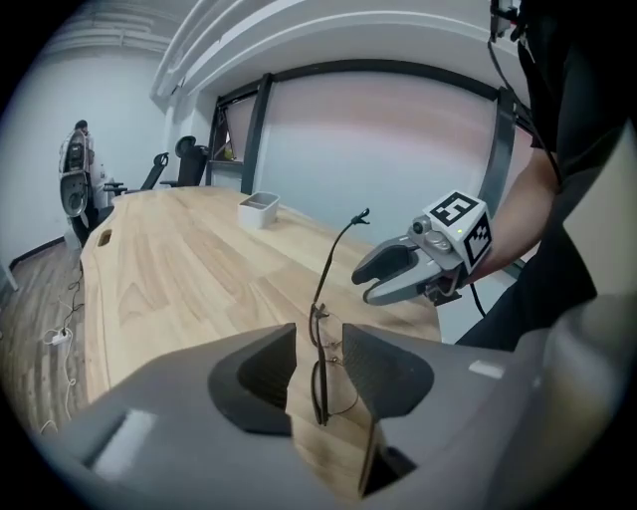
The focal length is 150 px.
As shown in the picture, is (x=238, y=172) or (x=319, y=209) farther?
(x=238, y=172)

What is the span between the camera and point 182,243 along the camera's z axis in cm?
28.1

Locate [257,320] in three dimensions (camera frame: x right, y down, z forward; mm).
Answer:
(-81, 97, 188)

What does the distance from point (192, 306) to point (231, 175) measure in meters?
1.758

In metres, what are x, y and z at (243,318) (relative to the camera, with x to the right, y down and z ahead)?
(-0.100, 0.093, 0.184)

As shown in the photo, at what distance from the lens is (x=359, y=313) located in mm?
238

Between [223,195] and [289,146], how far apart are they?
660mm

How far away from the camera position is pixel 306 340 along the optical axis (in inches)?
7.10

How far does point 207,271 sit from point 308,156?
41.06 inches

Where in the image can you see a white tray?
(259,206)

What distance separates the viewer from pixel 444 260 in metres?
0.147

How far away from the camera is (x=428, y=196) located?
69.3 centimetres

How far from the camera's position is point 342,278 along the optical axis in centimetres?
32.2

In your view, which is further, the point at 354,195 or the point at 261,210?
the point at 354,195

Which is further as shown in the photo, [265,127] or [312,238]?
[265,127]

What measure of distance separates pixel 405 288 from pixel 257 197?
20.30 inches

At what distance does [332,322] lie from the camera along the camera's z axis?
8.36 inches

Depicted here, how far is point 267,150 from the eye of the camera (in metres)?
1.133
